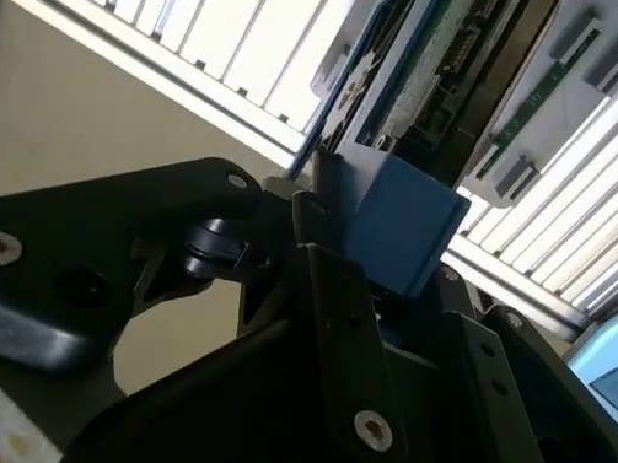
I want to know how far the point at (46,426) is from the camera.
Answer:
Approximately 64 millimetres.
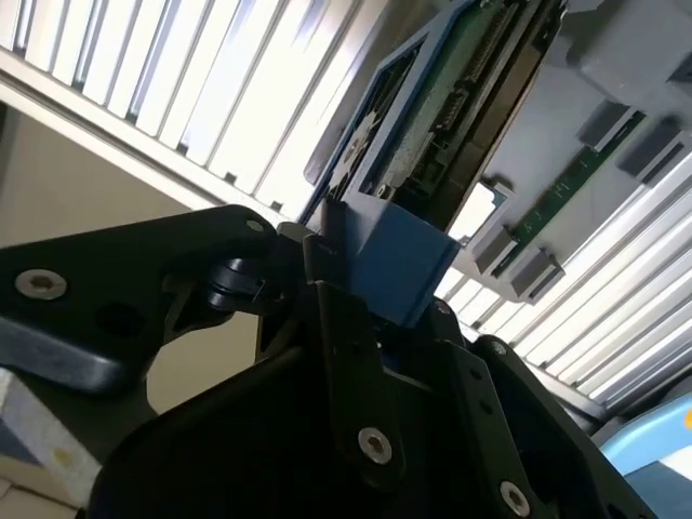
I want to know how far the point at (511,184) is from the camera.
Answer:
Approximately 299 millimetres.
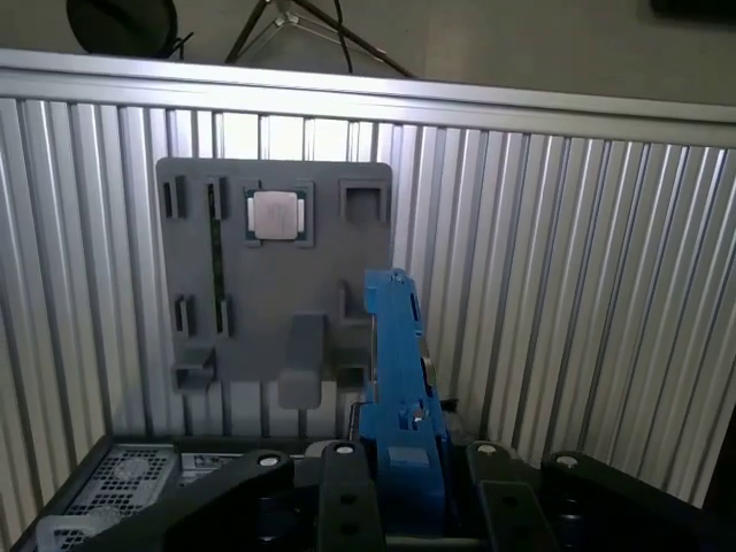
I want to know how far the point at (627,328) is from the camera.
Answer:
Approximately 482 millimetres.
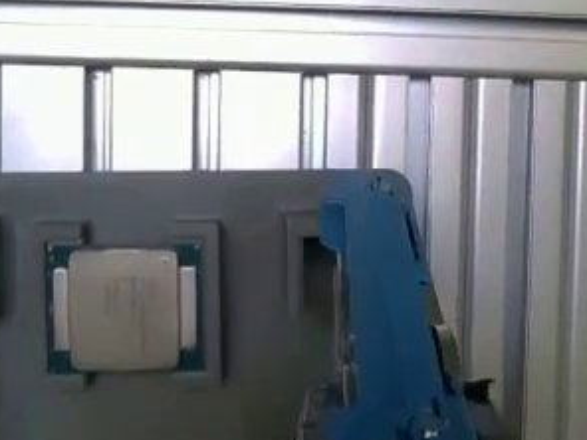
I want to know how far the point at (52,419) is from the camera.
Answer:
Approximately 289 millimetres.
